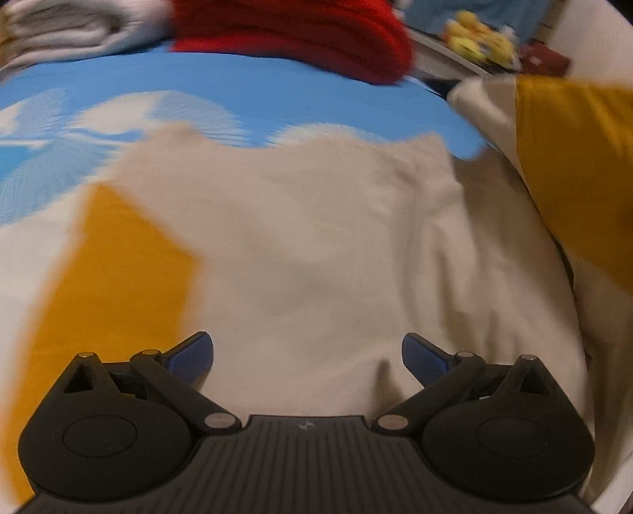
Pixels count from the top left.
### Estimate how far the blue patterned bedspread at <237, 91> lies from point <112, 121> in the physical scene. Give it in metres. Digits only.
0.211

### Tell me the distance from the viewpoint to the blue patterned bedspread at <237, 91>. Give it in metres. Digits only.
0.419

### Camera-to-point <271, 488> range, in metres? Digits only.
0.041

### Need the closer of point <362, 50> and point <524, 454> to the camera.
point <524, 454>

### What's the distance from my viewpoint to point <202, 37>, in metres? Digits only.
0.497

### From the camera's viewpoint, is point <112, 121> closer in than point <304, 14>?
yes

